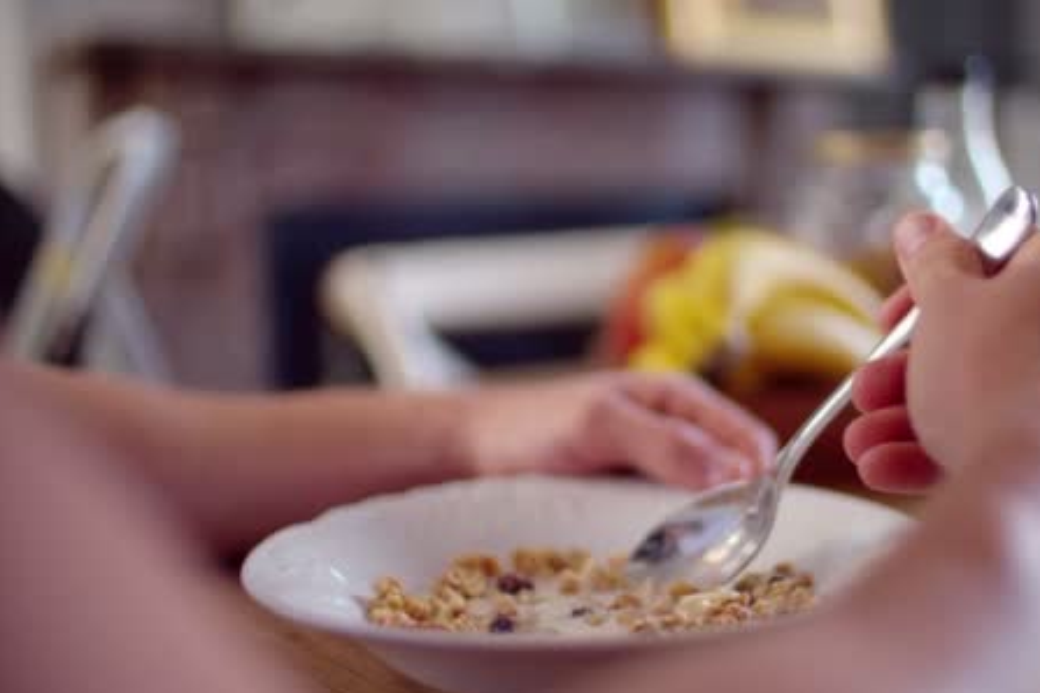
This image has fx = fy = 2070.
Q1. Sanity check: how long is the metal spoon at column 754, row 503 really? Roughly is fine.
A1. about 7 inches

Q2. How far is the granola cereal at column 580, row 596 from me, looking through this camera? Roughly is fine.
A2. about 28 inches

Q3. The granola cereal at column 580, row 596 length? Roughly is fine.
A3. about 6 inches

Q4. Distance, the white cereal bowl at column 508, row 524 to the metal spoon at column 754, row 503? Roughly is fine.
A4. about 4 inches

